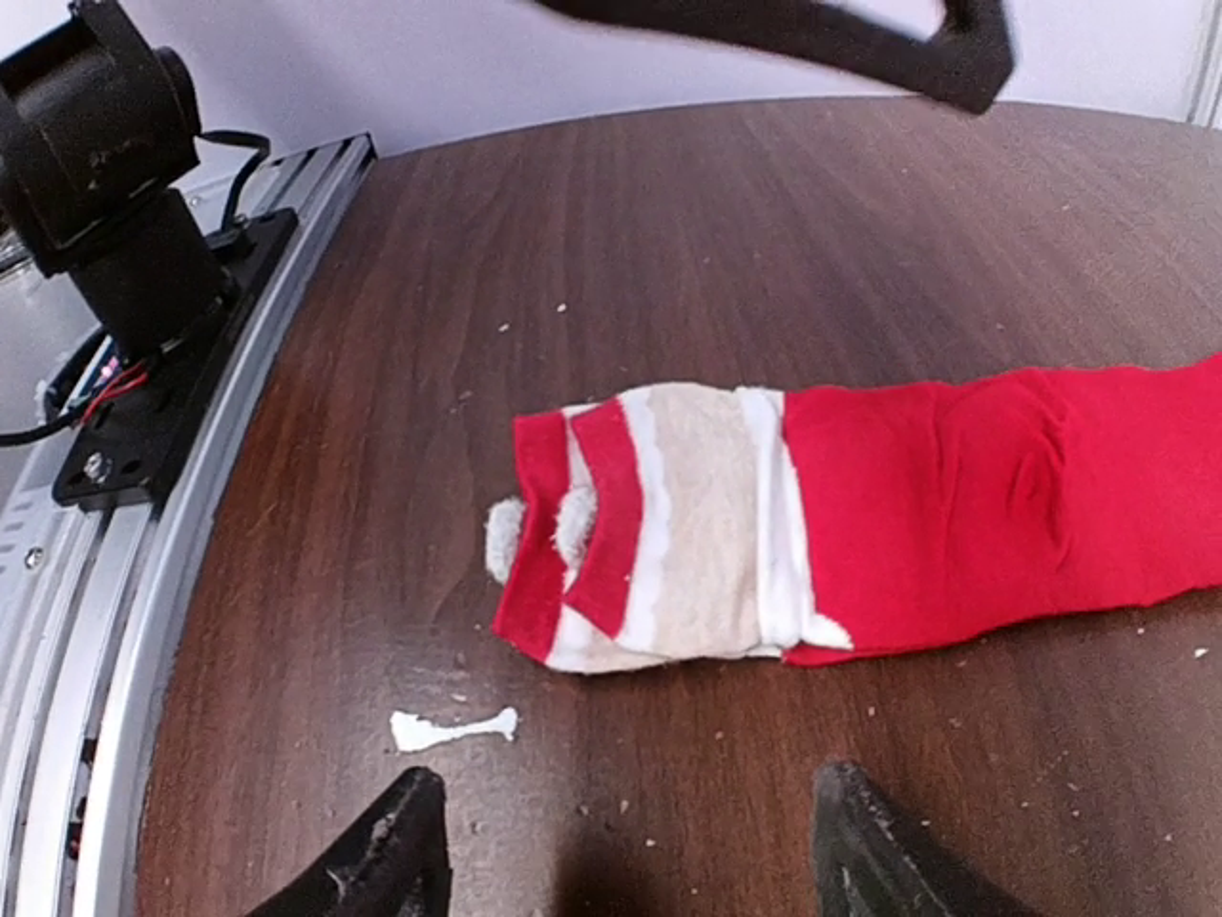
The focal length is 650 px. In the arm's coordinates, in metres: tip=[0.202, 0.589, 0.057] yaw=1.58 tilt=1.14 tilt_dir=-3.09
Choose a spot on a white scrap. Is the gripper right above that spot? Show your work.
White scrap: pixel (455, 728)
Going straight down, the gripper lands at: (648, 834)
Gap right in the image ≈ -0.044 m
Gap up in the image ≈ 0.024 m
Image right, in the arm's axes = (cos(yaw), sin(yaw)) = (cos(1.58), sin(1.58)) = (-0.009, 1.000)
Image up, in the arm's axes = (-sin(yaw), cos(yaw)) = (-1.000, -0.009)
Move = gap right * image right + gap up * image up = -0.044 * (-0.009, 1.000) + 0.024 * (-1.000, -0.009) = (-0.024, -0.044) m
Target = tip + move = (0.202, 0.589) + (-0.024, -0.044) = (0.178, 0.545) m
Length of the move = sqrt((-0.024)^2 + (-0.044)^2) = 0.050 m
Lined up (within 0.02 m)? 0.050 >= 0.02, so no
